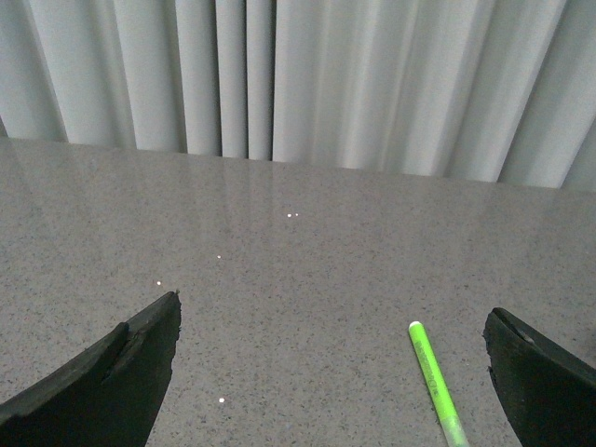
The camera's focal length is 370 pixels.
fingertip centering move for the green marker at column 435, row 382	4 in to the right; 8 in down.
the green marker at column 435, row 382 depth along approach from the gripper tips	5 in.
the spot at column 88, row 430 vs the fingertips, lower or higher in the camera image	Lower.
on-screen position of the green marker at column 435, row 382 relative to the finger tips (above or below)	Below.
